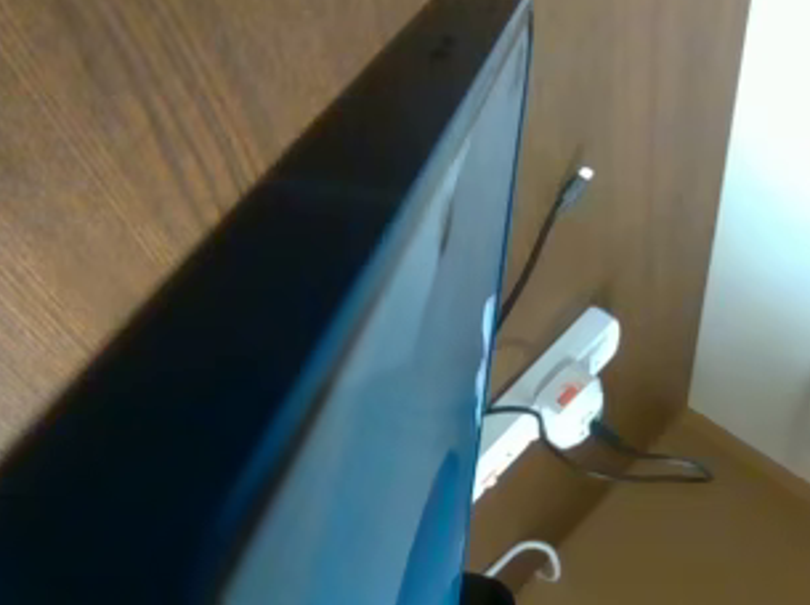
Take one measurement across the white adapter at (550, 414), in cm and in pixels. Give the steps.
True span ~ 6.9 cm
Opposite edges: (516, 380), (578, 442)
Apparent span = sqrt((578 - 516)**2 + (442 - 380)**2) = 88 px
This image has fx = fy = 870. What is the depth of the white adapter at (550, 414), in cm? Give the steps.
Distance from the camera = focal length * true span / apparent span = 870 * 6.9 / 88 = 68.2 cm
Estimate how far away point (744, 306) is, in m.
0.86
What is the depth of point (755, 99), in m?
0.65
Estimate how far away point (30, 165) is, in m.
0.29
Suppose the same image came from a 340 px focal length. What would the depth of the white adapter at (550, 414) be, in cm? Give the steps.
Distance from the camera = focal length * true span / apparent span = 340 * 6.9 / 88 = 26.7 cm
